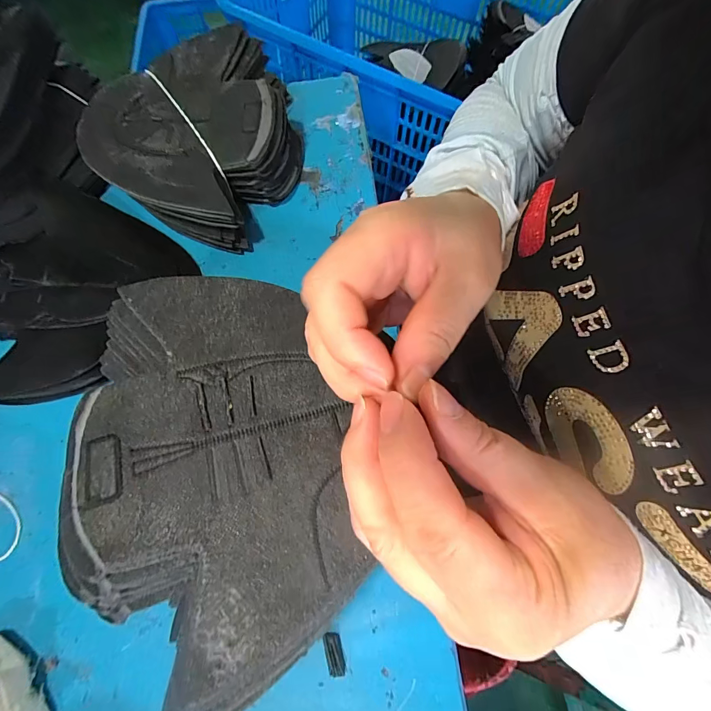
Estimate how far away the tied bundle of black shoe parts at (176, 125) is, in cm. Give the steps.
Endpoints: (118, 79), (283, 201)
Physical span ≈ 20.2 cm
Apparent span = √((283 - 118)² + (201 - 79)²) = 205 px
Focal length ≈ 370 px
Depth = focal length × physical span / apparent span = 370 × 20.2 / 205 = 36.5 cm
